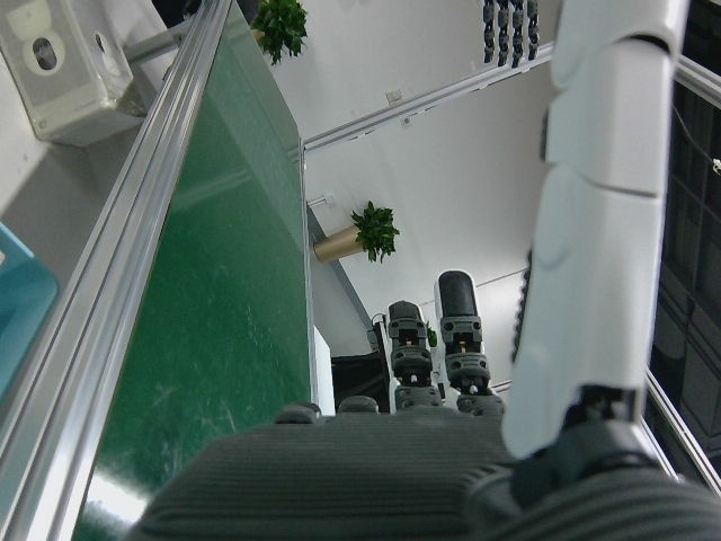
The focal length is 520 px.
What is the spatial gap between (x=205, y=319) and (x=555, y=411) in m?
0.391

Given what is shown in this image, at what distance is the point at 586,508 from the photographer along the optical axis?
6.2 cm

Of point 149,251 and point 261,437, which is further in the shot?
point 149,251

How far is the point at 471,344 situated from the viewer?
23.9 cm

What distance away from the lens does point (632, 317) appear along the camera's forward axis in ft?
0.230

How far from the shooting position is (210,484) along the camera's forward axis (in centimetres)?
7.9

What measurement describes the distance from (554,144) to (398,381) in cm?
16.7

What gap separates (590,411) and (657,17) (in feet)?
0.190

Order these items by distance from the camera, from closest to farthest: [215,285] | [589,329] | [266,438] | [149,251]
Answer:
[589,329], [266,438], [149,251], [215,285]

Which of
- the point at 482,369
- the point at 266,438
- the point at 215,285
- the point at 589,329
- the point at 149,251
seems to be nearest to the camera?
the point at 589,329

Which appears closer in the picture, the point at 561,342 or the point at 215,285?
the point at 561,342

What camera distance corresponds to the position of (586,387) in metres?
0.070

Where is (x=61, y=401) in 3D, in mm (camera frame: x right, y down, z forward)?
(-152, 64, 263)

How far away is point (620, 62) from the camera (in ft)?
0.251

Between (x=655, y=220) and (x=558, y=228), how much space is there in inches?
0.50

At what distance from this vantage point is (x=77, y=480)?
0.247 meters

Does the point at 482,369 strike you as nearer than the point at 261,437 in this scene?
No

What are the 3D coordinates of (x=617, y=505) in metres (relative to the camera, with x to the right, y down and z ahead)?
(0.030, 0.027, 0.061)

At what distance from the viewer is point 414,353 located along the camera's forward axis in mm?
218

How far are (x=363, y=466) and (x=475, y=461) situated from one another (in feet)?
0.059

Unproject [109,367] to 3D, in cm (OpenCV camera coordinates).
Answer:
(-14.2, 5.3, 29.3)

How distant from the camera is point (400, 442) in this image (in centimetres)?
8.9
